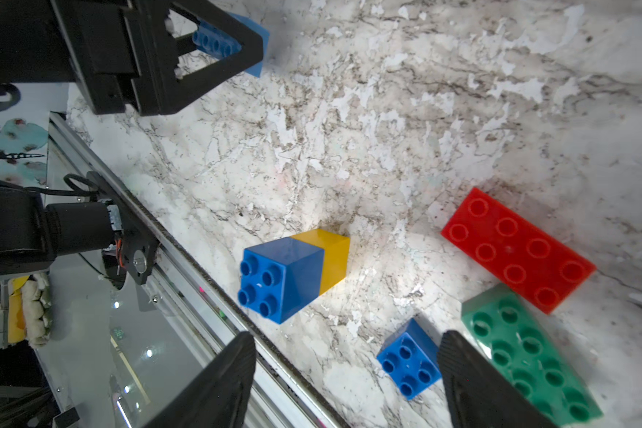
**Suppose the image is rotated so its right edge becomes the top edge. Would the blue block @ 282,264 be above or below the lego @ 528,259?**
below

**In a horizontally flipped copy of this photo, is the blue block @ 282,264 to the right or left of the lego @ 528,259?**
right

